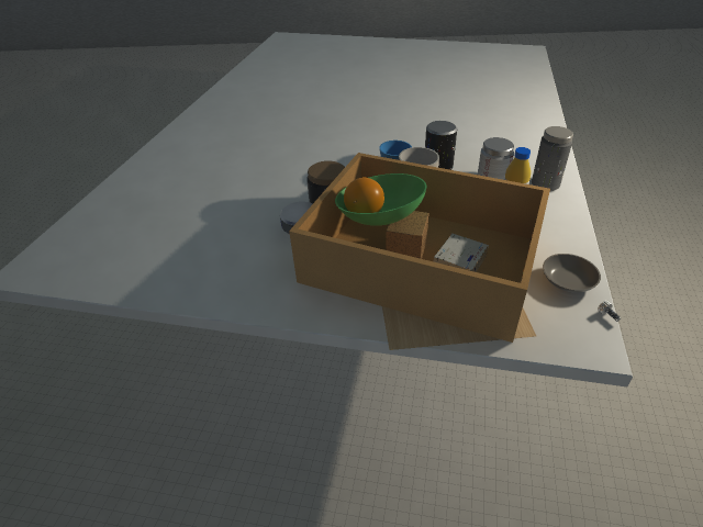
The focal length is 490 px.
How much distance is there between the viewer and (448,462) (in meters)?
1.26

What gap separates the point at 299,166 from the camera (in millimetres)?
1247

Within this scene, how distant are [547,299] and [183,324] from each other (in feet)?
2.13

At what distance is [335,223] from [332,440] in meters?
0.65

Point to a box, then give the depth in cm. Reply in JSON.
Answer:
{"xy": [408, 235], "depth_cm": 89.8}

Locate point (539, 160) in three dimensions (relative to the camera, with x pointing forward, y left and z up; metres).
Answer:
(1.089, -0.430, 0.235)

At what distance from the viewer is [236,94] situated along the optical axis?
161.4 centimetres

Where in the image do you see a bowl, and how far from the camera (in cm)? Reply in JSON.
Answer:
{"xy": [394, 198], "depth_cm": 97.6}

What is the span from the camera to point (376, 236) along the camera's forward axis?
1009 mm

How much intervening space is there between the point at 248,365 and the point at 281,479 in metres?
0.39

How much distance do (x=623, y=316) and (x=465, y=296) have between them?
3.734ft

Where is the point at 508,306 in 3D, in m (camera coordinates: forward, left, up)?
(0.742, -0.243, -0.067)

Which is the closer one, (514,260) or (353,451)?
(514,260)

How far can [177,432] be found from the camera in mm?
1369

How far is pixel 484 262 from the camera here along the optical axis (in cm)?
93.3

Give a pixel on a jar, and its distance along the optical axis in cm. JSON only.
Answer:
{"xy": [495, 157], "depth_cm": 108.9}

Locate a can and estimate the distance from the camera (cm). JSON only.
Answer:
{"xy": [442, 142], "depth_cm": 113.7}

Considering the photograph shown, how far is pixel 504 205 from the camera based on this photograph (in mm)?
963

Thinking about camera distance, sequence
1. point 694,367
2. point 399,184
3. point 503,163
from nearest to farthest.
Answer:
point 399,184
point 503,163
point 694,367

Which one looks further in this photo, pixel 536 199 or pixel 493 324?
pixel 536 199

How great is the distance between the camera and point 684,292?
168.8cm
